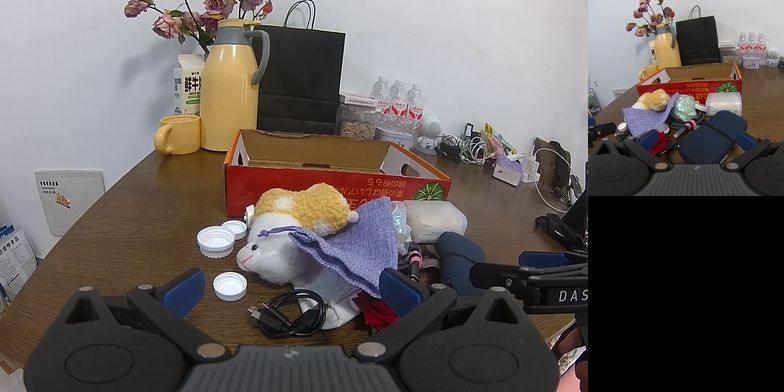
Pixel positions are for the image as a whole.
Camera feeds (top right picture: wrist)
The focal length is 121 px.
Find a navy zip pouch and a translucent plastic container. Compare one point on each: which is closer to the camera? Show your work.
Navy zip pouch: at (711, 137), depth: about 19.3 cm
Translucent plastic container: at (724, 103), depth: about 26.9 cm
Comparison: 19.3 < 26.9
Closer: navy zip pouch
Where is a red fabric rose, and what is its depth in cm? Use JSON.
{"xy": [660, 143], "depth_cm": 21.1}
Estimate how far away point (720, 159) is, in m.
0.17
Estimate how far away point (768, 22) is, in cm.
56.8
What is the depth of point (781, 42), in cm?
60.7
